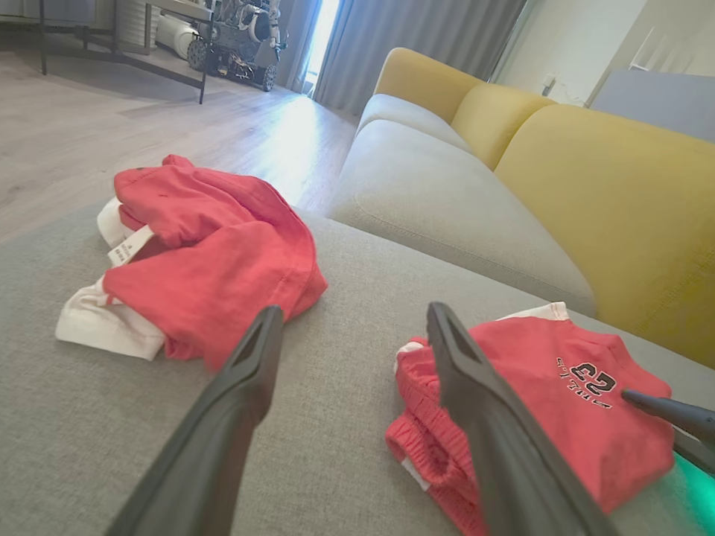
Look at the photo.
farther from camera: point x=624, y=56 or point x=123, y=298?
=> point x=624, y=56
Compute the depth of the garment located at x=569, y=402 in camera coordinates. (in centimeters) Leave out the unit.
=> 28.0
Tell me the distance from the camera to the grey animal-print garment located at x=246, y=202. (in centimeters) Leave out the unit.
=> not found
